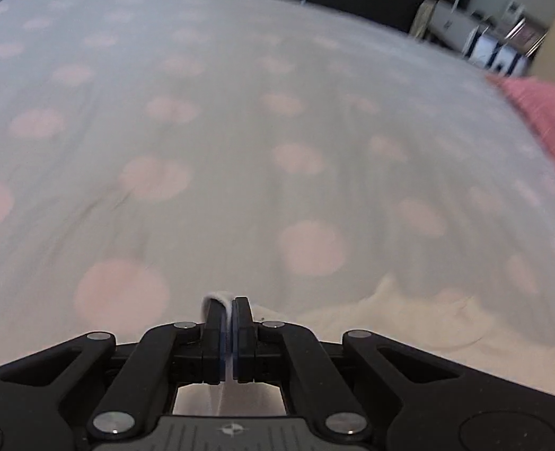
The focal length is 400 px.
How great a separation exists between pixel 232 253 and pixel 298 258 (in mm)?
64

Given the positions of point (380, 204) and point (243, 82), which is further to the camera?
point (243, 82)

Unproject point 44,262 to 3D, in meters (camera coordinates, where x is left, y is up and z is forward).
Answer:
(0.191, -0.032, 0.285)

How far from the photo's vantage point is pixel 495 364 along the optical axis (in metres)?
0.35

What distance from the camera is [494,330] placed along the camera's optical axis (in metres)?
0.37

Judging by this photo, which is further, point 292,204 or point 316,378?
point 292,204

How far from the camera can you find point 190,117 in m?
0.50

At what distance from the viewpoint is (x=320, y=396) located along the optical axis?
70 mm

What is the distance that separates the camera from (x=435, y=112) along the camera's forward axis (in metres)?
0.80

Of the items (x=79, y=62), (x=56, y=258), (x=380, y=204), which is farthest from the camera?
(x=79, y=62)

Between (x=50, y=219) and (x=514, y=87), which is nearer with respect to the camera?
(x=50, y=219)

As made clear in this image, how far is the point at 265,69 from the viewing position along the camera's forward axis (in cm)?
68.5

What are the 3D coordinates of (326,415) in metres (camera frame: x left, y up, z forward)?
(-0.009, -0.033, 0.064)

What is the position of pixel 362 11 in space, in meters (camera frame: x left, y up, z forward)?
(-0.546, 1.273, 2.102)

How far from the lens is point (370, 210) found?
1.529 ft

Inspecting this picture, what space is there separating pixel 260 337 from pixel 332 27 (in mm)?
1153

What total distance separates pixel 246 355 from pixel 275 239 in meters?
0.28

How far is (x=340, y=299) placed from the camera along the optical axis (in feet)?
1.16

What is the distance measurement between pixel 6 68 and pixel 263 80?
1.439 ft

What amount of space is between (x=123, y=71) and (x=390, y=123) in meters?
0.47

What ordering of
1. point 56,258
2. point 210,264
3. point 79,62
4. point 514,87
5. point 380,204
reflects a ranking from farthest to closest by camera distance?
point 514,87, point 79,62, point 380,204, point 210,264, point 56,258

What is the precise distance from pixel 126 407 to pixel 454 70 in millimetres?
1393

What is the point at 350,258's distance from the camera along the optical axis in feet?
1.30
